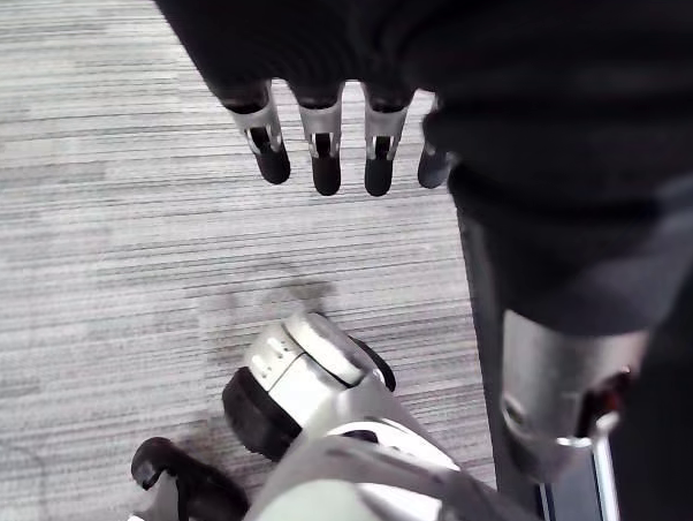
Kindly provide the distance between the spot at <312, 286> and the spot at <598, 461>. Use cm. 45.2 cm.
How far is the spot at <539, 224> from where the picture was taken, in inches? 2.5 in.
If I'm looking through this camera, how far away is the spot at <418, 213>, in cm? 59.6 cm.
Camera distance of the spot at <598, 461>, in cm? 41.6 cm.
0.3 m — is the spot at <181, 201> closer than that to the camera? No.
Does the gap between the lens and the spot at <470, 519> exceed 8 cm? Yes.
